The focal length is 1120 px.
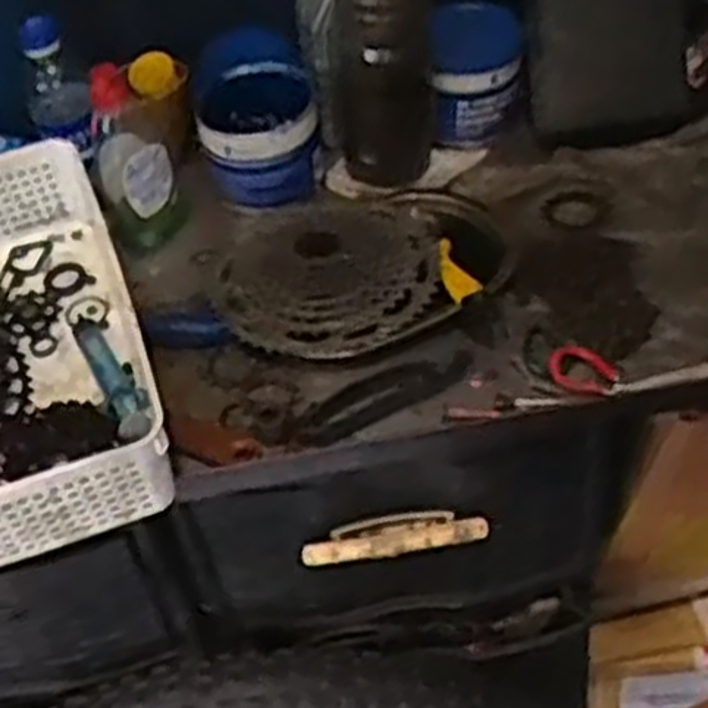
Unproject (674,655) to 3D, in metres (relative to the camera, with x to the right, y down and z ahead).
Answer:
(0.312, 0.294, 1.111)

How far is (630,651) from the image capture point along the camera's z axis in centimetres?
111.1

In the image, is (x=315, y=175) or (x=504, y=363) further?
(x=315, y=175)

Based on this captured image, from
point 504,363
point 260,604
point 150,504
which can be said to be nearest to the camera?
point 150,504

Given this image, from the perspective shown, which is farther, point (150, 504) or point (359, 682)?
point (359, 682)

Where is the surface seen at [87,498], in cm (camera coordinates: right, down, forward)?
(-16.6, 9.0, 68.9)

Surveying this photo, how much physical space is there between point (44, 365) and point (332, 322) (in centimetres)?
21.8

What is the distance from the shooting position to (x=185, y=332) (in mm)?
863

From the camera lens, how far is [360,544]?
2.789ft

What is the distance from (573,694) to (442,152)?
1.807ft

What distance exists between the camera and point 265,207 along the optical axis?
96.2cm

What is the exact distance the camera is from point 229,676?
33.66 inches

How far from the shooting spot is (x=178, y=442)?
0.791 m

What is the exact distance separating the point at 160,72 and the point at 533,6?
334 mm

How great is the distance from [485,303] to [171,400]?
244 mm

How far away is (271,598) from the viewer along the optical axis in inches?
35.90

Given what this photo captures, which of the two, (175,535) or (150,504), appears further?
(175,535)

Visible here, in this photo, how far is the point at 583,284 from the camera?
0.876m

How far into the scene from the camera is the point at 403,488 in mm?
852

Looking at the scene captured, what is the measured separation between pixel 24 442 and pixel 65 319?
13.6 cm

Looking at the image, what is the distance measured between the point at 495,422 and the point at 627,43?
39.0 cm

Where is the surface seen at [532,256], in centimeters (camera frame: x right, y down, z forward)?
(13.9, -7.7, 88.5)

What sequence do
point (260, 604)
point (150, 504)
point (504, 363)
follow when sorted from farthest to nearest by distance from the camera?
point (260, 604) → point (504, 363) → point (150, 504)
